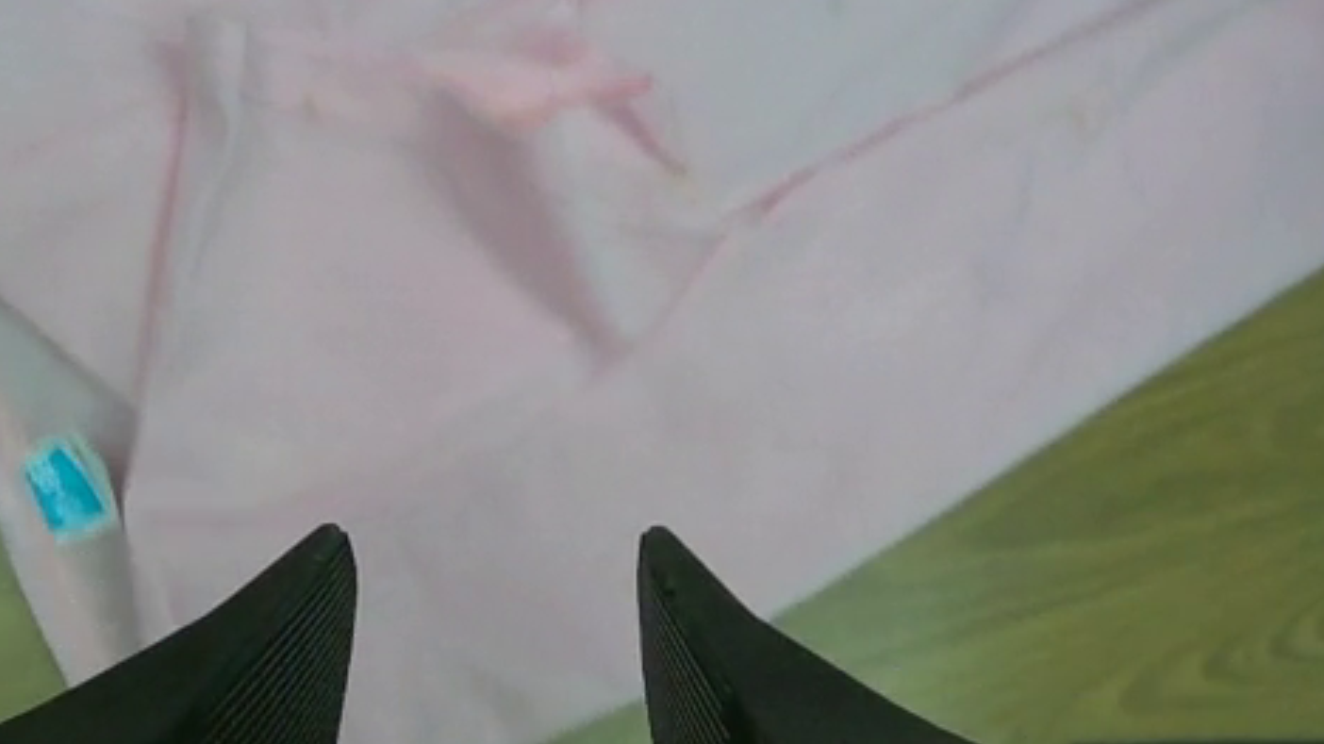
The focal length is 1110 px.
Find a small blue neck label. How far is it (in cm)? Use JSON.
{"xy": [66, 476], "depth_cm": 27.4}
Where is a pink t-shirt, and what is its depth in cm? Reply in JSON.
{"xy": [714, 131], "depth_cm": 33.0}
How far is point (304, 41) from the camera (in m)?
0.296
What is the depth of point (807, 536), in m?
0.327
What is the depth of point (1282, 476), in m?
0.381
